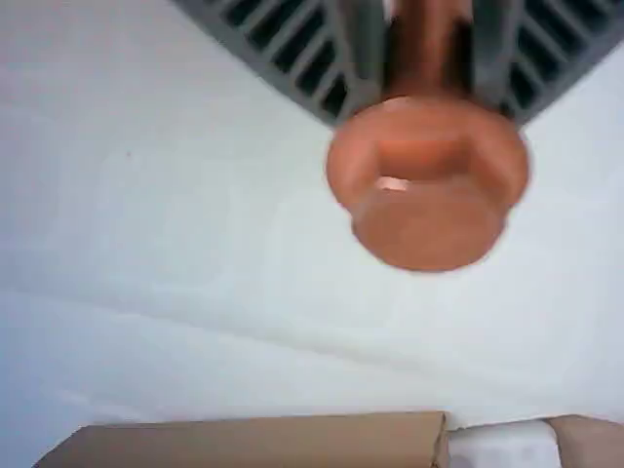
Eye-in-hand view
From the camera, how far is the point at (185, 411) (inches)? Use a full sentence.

From where the picture was taken, the point at (185, 411) is about 12.2 inches away.

